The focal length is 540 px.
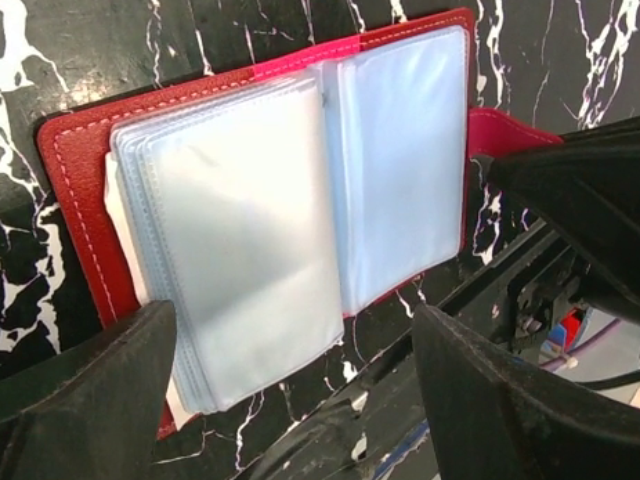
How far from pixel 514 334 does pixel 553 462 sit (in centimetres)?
29.6

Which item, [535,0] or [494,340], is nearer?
[535,0]

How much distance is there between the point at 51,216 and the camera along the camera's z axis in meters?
0.13

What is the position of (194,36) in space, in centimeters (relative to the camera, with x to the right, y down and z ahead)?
(-3.2, -5.2, 13.7)

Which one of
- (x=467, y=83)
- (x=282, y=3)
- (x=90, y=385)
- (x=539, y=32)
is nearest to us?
(x=90, y=385)

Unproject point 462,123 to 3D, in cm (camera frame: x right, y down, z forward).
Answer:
(5.4, -4.4, 20.9)

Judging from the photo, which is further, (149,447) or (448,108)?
(448,108)

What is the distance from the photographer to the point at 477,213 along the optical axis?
0.881ft

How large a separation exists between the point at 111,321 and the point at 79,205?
3.5 cm

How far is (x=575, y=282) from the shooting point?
377 millimetres

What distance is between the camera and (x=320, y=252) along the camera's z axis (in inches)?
6.94

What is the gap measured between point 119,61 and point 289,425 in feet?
0.51

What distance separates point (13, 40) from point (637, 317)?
386 millimetres

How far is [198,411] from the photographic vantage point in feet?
0.56

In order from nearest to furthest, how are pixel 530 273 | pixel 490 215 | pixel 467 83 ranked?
pixel 467 83 < pixel 490 215 < pixel 530 273

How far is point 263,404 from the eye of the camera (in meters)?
0.20

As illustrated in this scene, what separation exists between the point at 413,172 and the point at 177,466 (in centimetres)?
13.4

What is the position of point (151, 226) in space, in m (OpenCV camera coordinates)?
(-0.043, -0.004, 0.137)

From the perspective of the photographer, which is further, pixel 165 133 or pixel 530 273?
pixel 530 273

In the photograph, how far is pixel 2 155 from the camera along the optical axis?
0.12m

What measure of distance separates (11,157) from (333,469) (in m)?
0.21

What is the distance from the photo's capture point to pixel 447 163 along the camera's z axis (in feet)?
0.69

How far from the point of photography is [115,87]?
12.7cm
